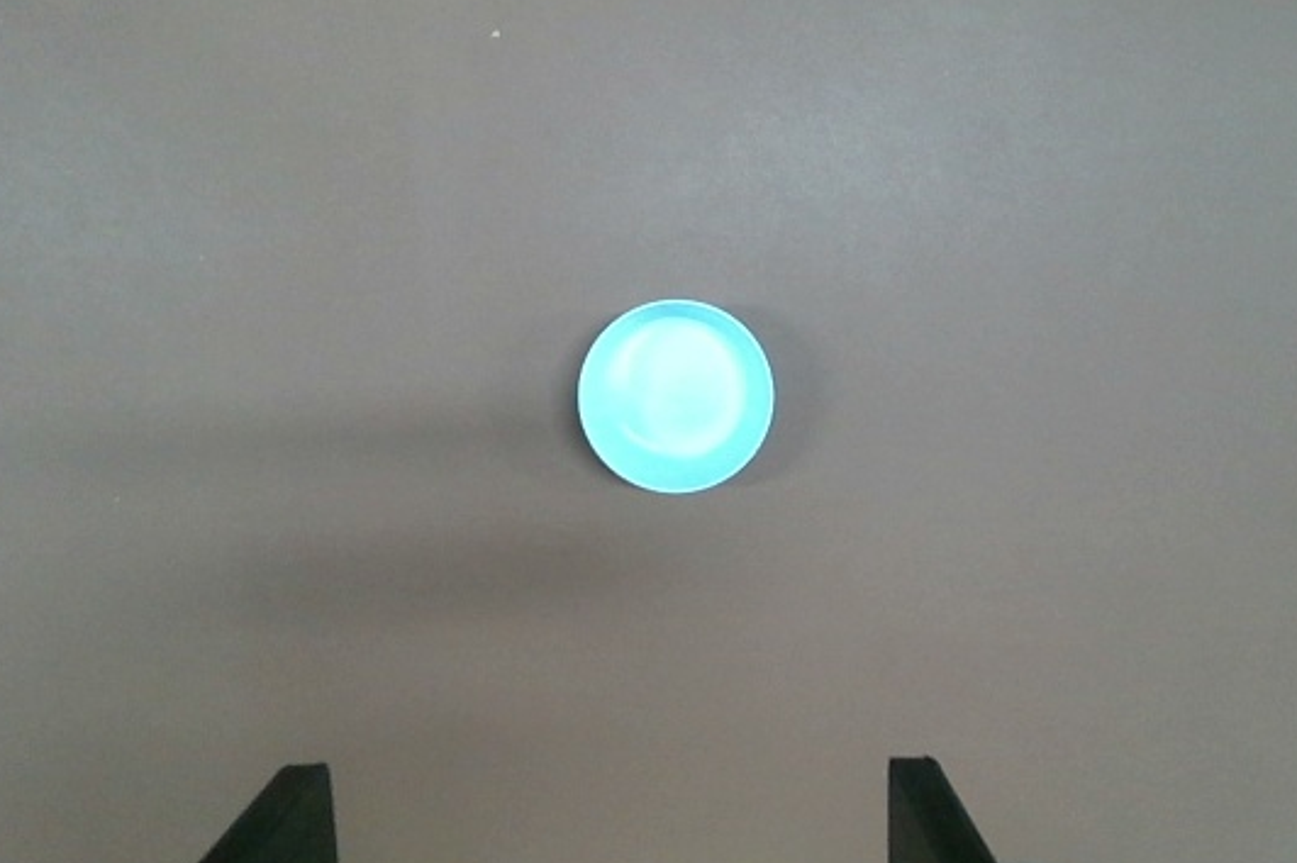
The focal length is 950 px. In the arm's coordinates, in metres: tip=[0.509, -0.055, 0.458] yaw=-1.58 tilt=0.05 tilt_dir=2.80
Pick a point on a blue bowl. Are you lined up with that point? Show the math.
Blue bowl: pixel (674, 396)
Spot straight below the gripper: (660, 414)
Offset right in the picture: about 0.009 m
Offset up in the picture: about 0.012 m
Picture right, in the arm's axes = (cos(yaw), sin(yaw)) = (cos(-1.58), sin(-1.58)) = (-0.009, -1.000)
Picture up, in the arm's axes = (-sin(yaw), cos(yaw)) = (1.000, -0.009)
Move = offset right * picture right + offset up * picture up = 0.009 * (-0.009, -1.000) + 0.012 * (1.000, -0.009) = (0.012, -0.009) m
Goal = tip + move = (0.509, -0.055) + (0.012, -0.009) = (0.521, -0.064) m
Distance to move = sqrt(0.012^2 + (-0.009)^2) = 0.015 m
Lined up (within 0.02 m)? 0.015 < 0.02, so yes
